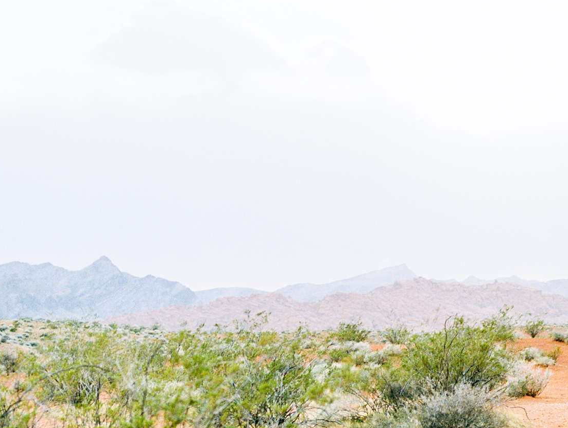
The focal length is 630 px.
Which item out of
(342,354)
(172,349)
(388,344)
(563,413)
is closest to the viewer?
(172,349)

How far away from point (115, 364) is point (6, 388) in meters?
2.86

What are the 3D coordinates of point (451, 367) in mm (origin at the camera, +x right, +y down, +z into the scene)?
(3964, 3656, 14378)

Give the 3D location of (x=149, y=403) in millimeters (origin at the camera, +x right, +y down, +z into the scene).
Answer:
(-1332, 1919, 6472)

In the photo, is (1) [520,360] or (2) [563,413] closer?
(2) [563,413]

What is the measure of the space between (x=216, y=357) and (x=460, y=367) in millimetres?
6807

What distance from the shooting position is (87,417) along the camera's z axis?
25.8 ft

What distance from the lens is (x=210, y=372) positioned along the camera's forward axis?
27.0 feet

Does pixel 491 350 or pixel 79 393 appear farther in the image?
pixel 491 350

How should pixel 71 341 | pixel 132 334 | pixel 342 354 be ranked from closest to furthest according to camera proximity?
pixel 71 341
pixel 132 334
pixel 342 354

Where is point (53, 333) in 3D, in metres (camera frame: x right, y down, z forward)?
(-6.16, 3.31, 18.06)

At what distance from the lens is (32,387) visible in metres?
7.71

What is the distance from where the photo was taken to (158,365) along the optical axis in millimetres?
11952

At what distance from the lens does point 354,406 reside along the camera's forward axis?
15.1 meters

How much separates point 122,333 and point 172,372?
929 cm

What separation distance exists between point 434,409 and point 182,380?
20.6ft

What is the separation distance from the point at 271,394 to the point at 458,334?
554 centimetres

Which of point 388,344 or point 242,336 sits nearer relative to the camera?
point 242,336

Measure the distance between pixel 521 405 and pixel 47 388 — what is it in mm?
13322

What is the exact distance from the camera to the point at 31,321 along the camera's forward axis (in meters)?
57.0

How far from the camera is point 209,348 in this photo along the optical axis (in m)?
12.5

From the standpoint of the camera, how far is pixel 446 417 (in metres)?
12.4

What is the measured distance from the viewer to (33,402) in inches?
306
